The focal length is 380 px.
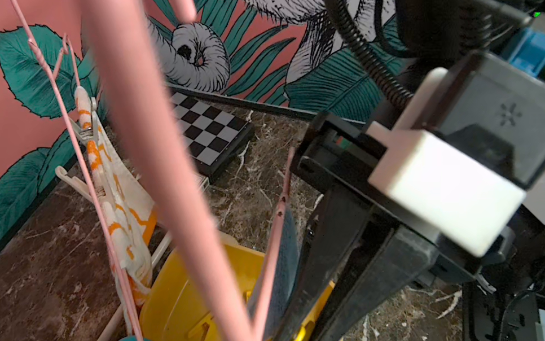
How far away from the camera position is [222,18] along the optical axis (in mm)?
796

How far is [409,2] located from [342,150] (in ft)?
0.23

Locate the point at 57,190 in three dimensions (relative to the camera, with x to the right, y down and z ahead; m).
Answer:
(-0.415, 0.035, 0.690)

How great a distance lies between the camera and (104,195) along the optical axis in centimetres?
37.6

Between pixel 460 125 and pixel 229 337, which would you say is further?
pixel 460 125

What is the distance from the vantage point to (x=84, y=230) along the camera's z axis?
2.080 feet

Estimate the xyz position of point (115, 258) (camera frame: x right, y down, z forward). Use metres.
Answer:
(-0.147, 0.075, 0.340)

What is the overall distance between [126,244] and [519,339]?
494 millimetres

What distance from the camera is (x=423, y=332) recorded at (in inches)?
20.95

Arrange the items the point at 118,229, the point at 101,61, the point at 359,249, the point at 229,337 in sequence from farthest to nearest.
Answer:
1. the point at 118,229
2. the point at 359,249
3. the point at 229,337
4. the point at 101,61

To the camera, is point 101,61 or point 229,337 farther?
point 229,337

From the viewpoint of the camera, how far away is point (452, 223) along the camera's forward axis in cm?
11.4

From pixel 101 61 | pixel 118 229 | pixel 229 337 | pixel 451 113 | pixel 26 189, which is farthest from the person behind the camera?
pixel 26 189

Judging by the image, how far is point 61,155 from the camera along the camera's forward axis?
2.469ft

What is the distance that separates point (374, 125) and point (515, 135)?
0.09m

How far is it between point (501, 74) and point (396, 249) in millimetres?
87

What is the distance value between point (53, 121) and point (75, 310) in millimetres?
365

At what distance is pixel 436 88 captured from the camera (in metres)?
0.12

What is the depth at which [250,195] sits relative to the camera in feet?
2.22

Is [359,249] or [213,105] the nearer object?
[359,249]

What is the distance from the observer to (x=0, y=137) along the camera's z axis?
61.0 cm

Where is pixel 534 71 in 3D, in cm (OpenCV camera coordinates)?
(7.6, -2.8, 12.0)

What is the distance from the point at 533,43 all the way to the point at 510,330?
514 millimetres
